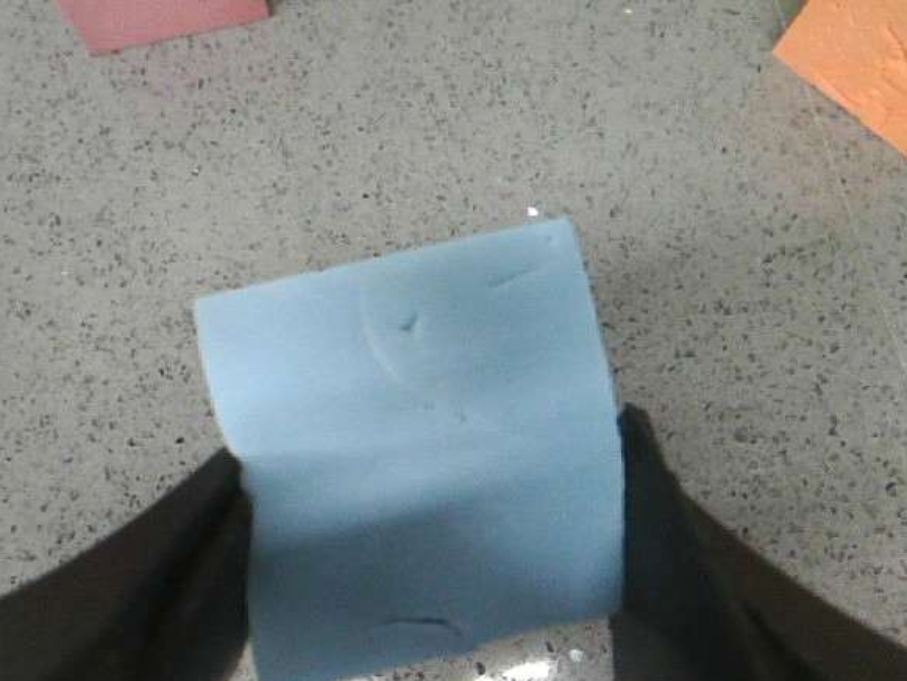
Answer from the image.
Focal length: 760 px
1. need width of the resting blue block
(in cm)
5.2 cm
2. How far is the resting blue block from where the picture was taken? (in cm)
10.8 cm
